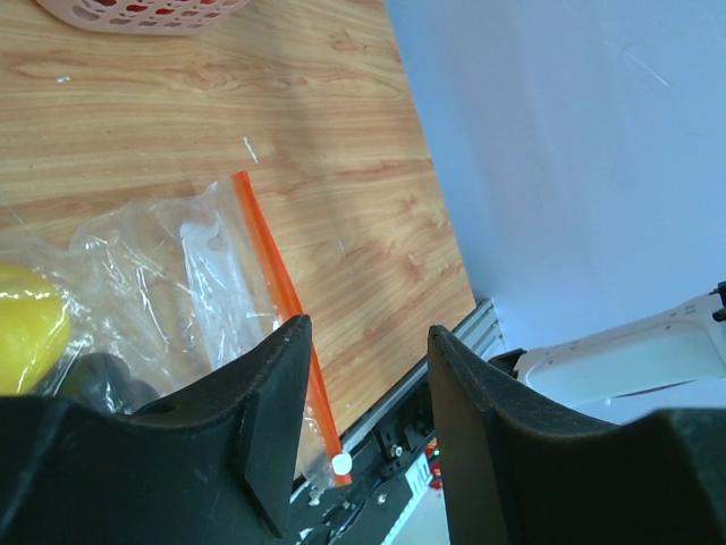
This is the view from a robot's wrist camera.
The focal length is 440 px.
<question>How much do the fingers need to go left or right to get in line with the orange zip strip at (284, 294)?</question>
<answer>6.1 cm to the left</answer>
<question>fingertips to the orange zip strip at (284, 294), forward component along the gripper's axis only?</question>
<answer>10.5 cm</answer>
